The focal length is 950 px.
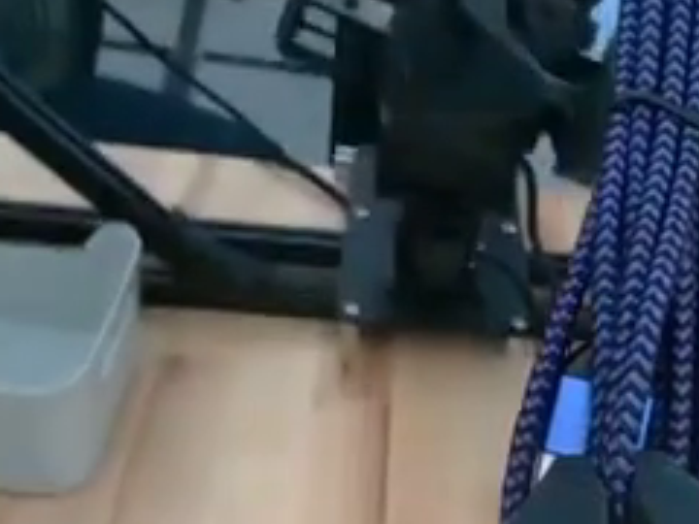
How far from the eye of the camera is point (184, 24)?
5.404 ft

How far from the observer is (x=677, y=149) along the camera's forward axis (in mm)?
119

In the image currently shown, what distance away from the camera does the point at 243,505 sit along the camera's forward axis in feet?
1.632

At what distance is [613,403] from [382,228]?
0.544 metres

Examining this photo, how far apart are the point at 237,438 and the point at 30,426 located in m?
0.114

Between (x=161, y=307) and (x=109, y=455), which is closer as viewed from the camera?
(x=109, y=455)

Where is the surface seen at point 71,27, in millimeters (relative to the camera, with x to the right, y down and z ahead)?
(-425, -364, 1609)

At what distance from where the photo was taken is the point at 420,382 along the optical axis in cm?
57.4

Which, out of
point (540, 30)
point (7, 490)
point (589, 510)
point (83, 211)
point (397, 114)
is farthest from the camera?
point (83, 211)

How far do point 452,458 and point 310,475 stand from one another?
0.080m

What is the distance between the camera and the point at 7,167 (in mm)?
729

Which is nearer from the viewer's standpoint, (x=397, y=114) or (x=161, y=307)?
(x=397, y=114)

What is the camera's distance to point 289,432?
1.765 feet

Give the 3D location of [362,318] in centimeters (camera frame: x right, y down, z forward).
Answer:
(1.0, 3.6, 58.6)

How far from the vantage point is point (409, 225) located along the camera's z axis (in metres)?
0.593

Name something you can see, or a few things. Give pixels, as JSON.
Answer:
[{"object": "bundled blue-purple USB cable", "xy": [665, 126]}]

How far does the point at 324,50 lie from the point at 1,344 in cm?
29.7

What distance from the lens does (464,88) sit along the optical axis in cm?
33.8
